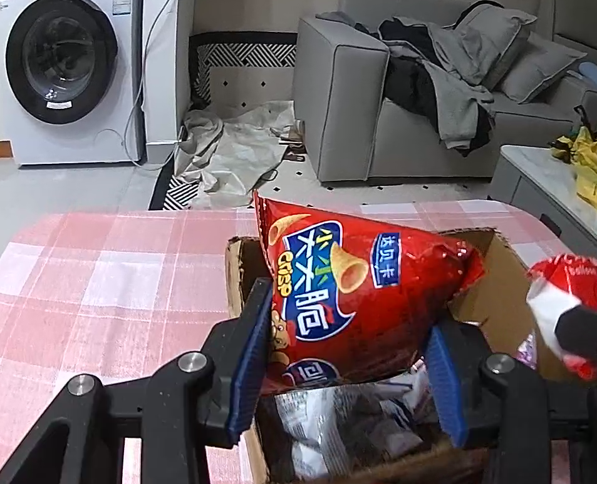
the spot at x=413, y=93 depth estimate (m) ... 1.4
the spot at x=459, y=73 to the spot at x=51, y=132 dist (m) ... 1.9
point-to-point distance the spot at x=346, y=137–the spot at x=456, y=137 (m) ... 0.5
